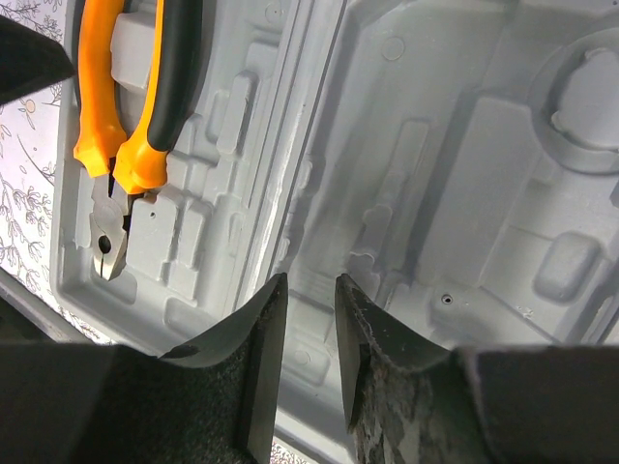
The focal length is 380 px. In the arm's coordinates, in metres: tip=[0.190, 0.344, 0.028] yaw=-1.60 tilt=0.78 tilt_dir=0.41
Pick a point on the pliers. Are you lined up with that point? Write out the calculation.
Pliers: at (92, 97)
Where the gripper would land if lowered vertically: (325, 273)
Error right in the picture ≈ -0.110 m
Error up in the picture ≈ 0.078 m
Picture right, in the arm's axes = (cos(yaw), sin(yaw)) = (cos(-1.60), sin(-1.60)) = (-0.029, -1.000)
Picture up, in the arm's axes = (-sin(yaw), cos(yaw)) = (1.000, -0.029)
Move = error right × picture right + error up × picture up = -0.110 × (-0.029, -1.000) + 0.078 × (1.000, -0.029) = (0.081, 0.108) m
Goal = tip + move = (0.190, 0.344) + (0.081, 0.108) = (0.271, 0.452) m
Distance to move = √(0.081² + 0.108²) = 0.135 m
Lined up (within 0.02 m)? 0.135 ≥ 0.02, so no
